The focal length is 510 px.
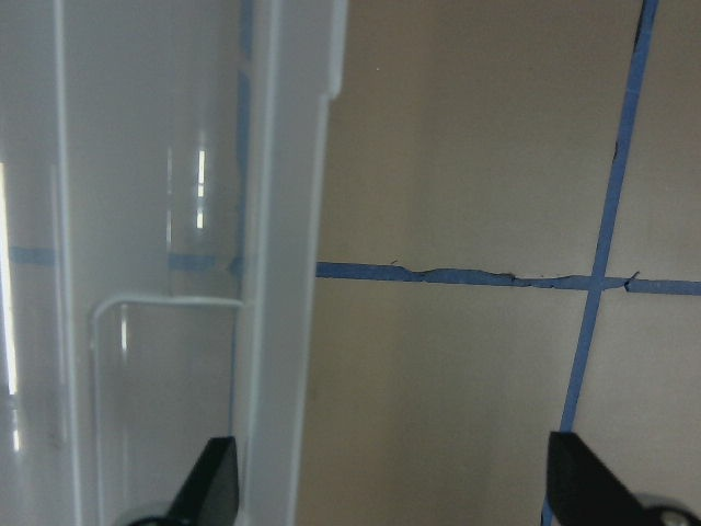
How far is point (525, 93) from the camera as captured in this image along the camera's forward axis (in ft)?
1.021

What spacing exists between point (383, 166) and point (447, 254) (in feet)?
0.235

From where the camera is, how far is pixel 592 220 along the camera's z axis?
338 mm

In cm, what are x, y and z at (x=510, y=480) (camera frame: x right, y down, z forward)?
(11.6, 16.7, 38.1)

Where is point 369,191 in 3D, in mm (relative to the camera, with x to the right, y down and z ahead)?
(8, -42, 313)

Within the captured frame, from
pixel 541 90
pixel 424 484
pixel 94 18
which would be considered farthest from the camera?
pixel 424 484

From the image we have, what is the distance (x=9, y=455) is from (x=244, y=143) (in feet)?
0.826

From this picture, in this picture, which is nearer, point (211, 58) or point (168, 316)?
point (211, 58)

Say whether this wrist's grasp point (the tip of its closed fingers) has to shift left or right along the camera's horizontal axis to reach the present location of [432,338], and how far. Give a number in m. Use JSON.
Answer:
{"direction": "right", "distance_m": 0.040}

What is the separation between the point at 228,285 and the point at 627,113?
27.6cm

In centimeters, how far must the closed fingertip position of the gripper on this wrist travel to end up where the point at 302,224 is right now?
17.9

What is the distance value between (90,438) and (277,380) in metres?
0.126

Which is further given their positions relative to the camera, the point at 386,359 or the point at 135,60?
the point at 386,359

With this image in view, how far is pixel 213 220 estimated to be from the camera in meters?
0.305

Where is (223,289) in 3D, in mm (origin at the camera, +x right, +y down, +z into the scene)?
(-83, 19, 316)

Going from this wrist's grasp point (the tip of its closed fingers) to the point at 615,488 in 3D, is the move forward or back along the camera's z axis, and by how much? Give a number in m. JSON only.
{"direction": "back", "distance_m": 0.046}

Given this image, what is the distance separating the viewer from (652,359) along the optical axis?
37.1cm

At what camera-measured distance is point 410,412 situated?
13.99 inches

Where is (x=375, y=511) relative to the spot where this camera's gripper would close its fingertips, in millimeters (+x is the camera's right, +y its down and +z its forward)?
(2, 125, 212)

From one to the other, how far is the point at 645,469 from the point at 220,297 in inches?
13.85

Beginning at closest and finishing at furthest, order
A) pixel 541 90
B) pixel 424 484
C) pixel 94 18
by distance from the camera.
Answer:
pixel 94 18, pixel 541 90, pixel 424 484

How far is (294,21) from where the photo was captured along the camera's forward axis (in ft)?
0.932

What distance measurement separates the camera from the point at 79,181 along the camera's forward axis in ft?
0.949

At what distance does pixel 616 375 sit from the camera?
0.371 m

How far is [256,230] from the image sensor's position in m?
0.310

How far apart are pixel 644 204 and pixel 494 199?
0.348ft

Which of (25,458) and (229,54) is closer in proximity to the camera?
(229,54)
